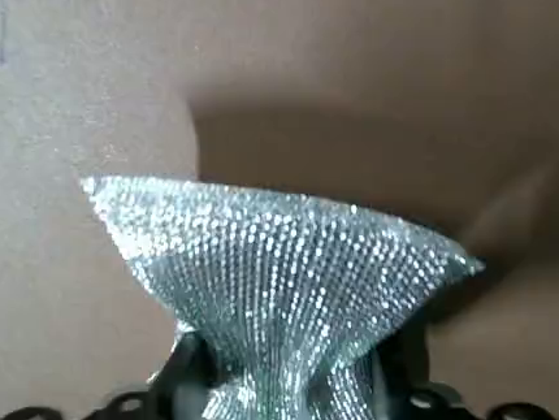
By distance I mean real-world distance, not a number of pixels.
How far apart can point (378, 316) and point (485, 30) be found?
7.7 centimetres

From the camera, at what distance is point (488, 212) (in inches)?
5.20

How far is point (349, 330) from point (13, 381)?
150mm

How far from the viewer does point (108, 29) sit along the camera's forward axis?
12.2 cm

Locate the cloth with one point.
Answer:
[281,264]

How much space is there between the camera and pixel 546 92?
0.365 feet

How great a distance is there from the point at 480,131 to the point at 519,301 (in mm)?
59

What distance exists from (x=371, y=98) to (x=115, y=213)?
73 millimetres

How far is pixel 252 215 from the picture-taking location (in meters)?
0.123

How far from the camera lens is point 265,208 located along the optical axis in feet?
0.400

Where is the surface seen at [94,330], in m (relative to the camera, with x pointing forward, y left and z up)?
(0.188, 0.066, -0.043)

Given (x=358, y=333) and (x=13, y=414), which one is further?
(x=358, y=333)

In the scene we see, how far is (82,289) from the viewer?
0.580ft

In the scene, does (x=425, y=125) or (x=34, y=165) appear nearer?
(x=425, y=125)

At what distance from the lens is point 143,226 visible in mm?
133

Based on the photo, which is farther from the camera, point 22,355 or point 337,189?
point 22,355

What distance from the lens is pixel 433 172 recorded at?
12.8cm

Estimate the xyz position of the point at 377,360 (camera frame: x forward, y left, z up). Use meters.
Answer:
(0.133, -0.026, -0.039)
